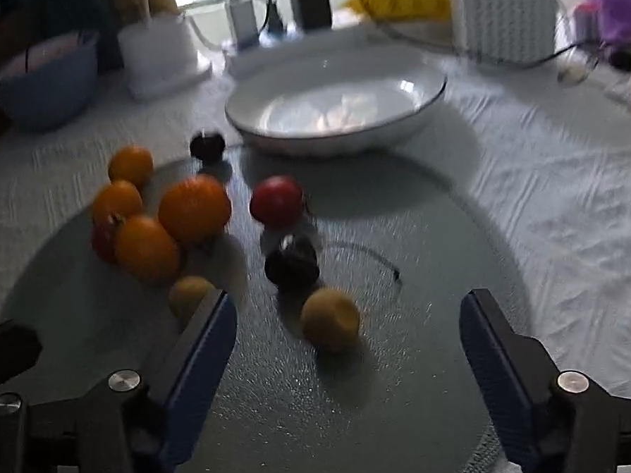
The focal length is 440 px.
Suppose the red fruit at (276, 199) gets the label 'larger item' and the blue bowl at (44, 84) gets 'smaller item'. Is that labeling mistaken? yes
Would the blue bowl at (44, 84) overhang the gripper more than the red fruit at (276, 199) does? yes
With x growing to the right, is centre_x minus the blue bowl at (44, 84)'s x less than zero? no
